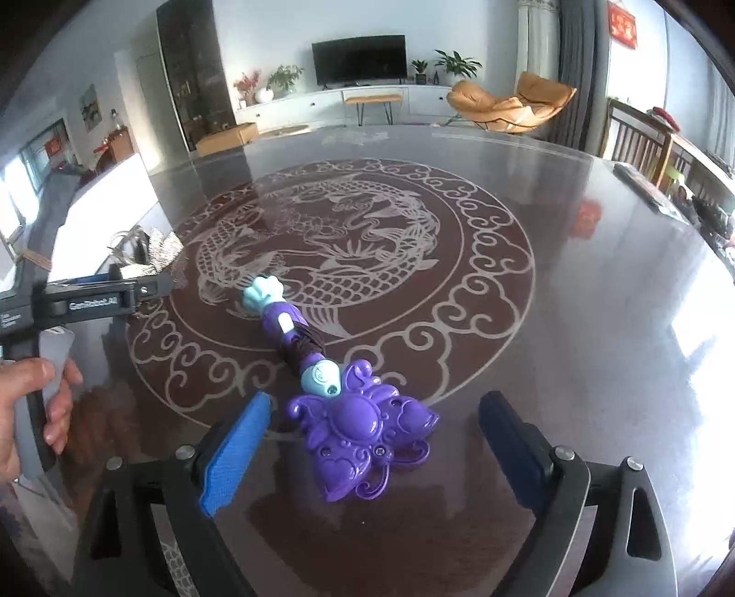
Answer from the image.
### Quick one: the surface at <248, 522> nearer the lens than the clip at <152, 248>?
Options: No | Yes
Yes

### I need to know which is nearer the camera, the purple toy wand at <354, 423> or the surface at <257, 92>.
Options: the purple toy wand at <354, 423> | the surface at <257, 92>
the purple toy wand at <354, 423>

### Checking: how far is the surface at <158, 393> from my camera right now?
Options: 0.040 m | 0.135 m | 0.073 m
0.135 m

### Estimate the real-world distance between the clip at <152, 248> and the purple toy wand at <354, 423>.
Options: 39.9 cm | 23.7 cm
23.7 cm

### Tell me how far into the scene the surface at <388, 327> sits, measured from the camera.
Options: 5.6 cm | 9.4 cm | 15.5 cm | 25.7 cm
15.5 cm

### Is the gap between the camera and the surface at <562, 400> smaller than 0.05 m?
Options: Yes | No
No

